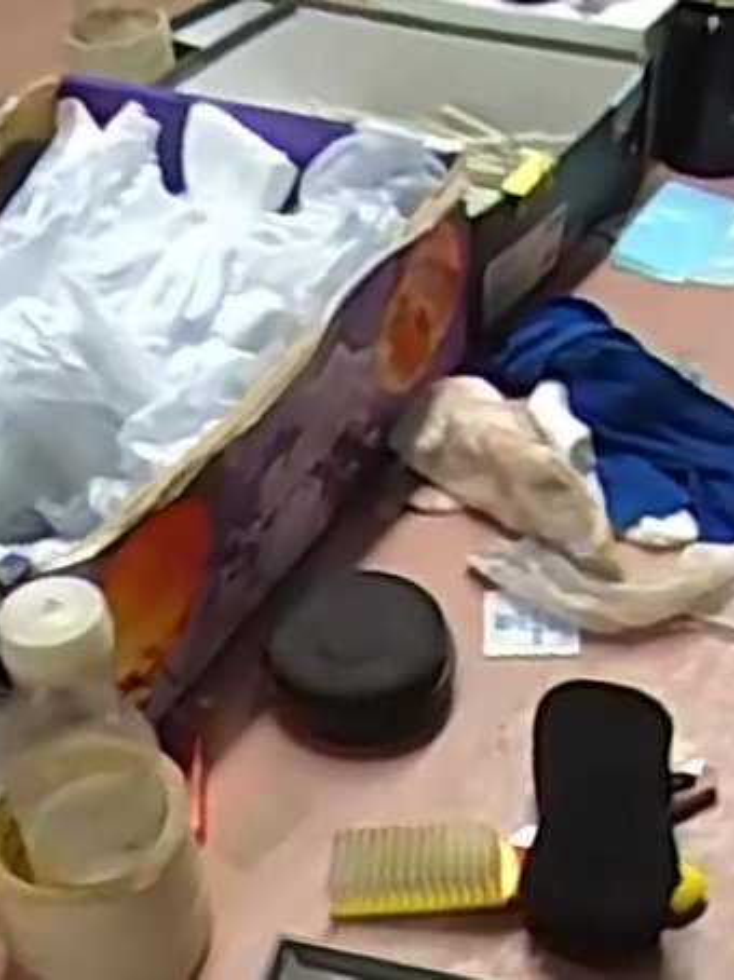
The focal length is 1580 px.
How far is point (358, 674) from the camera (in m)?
0.742
